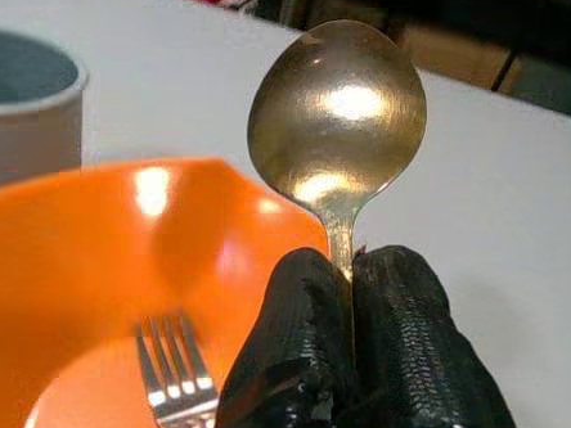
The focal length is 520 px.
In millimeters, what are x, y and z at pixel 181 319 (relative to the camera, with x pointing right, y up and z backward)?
(-44, -45, -225)

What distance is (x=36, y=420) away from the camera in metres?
0.189

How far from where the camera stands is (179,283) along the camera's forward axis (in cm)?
22.9

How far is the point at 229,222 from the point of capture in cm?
23.7

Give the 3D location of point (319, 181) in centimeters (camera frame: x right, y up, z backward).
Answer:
(0.8, 0.7, -12.0)

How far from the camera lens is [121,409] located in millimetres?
199

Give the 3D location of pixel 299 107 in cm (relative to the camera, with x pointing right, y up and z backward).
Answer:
(0.3, 2.5, -12.2)

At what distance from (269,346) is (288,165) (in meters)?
0.062

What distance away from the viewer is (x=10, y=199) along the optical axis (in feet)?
0.630

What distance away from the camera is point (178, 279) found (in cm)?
22.9

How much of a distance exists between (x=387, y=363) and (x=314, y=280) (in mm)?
19

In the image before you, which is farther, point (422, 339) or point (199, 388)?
point (199, 388)

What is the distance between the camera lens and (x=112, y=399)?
20.1 cm

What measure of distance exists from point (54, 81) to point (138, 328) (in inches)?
4.98

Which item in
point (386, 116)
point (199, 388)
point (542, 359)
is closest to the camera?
point (386, 116)

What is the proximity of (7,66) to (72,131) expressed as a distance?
54 mm

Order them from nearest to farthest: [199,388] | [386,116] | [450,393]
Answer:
[450,393] < [386,116] < [199,388]

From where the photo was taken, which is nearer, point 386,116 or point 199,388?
point 386,116

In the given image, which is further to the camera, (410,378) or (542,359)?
(542,359)

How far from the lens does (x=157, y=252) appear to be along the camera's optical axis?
0.226 metres

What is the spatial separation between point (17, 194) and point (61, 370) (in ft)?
0.229

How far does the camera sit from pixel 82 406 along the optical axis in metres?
0.197
